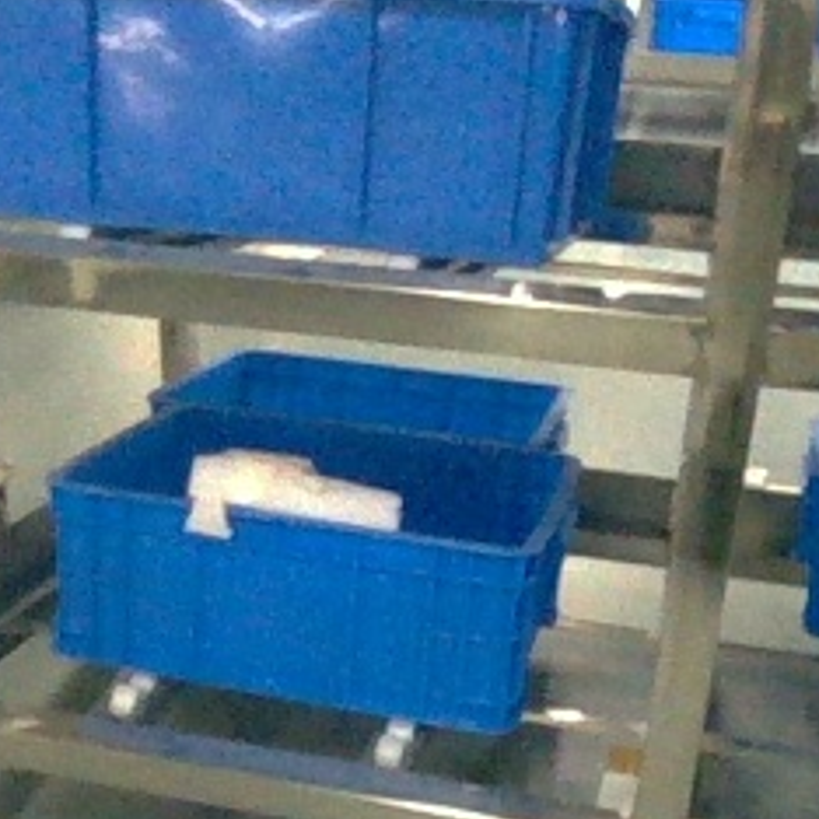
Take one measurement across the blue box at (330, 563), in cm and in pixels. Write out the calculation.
True size: about 40.7 cm
Opposite edges: (58, 522), (539, 595)
Size in the image = sqrt((539 - 58)^2 + (595 - 522)^2) = 487 px
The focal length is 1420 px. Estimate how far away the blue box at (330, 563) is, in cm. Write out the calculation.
Depth = focal length * true size / size in the image = 1420 * 40.7 / 487 = 118.7 cm
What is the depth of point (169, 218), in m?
0.97
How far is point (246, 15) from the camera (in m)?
0.91
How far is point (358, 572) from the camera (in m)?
1.14
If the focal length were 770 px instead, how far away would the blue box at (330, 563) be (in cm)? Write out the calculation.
Depth = focal length * true size / size in the image = 770 * 40.7 / 487 = 64.4 cm
